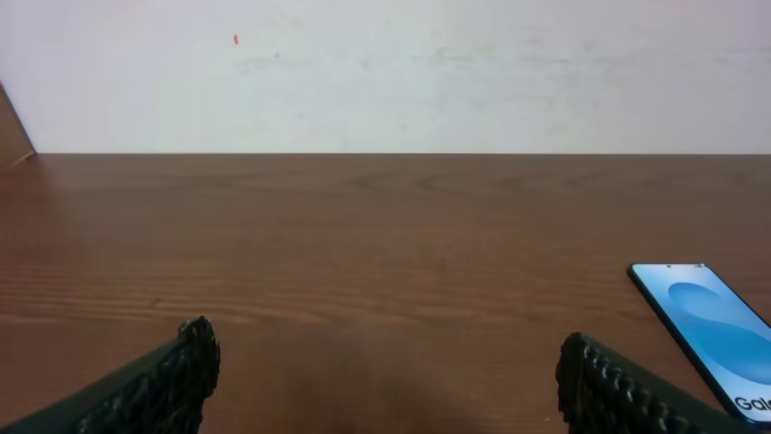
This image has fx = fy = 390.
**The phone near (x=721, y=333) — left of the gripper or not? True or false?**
false

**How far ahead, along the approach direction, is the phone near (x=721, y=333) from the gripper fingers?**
approximately 0.159 m

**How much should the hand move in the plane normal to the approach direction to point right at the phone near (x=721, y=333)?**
right 0.257 m and down 0.140 m

